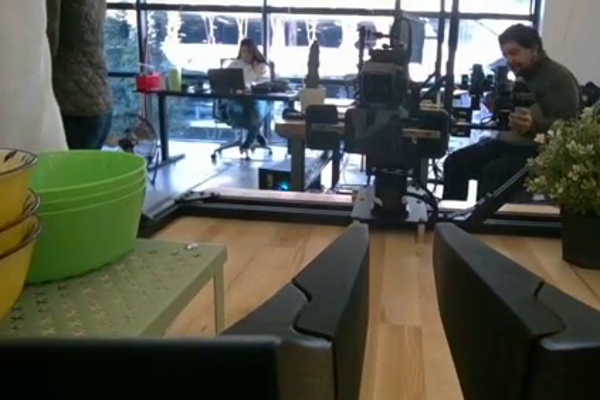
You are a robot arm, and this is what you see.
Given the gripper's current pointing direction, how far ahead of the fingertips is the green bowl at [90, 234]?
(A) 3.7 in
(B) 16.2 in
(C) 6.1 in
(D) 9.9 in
(C) 6.1 in
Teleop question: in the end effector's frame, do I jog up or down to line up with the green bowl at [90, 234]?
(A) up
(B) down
(B) down
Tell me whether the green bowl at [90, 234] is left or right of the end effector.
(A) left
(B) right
(A) left
